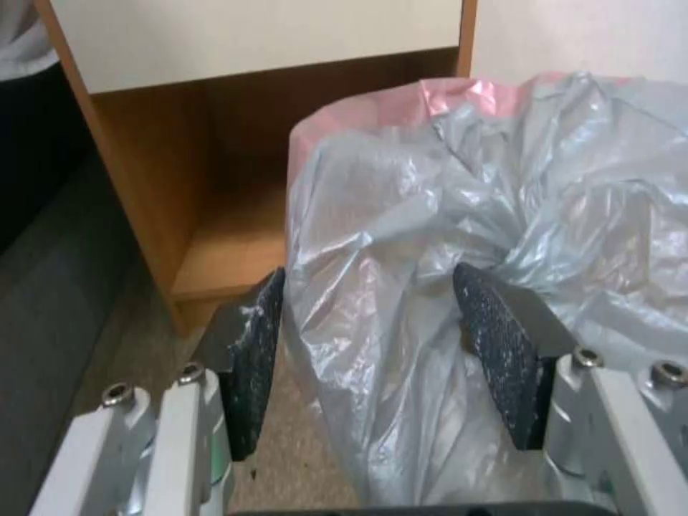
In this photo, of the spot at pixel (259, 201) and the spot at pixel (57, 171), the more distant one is the spot at pixel (259, 201).
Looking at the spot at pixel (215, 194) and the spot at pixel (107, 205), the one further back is the spot at pixel (215, 194).
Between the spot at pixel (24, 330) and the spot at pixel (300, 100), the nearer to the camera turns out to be the spot at pixel (24, 330).
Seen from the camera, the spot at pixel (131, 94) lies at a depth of sixteen inches.
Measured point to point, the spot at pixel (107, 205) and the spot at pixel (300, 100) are thirteen inches apart.
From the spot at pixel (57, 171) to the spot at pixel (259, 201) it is ten inches.
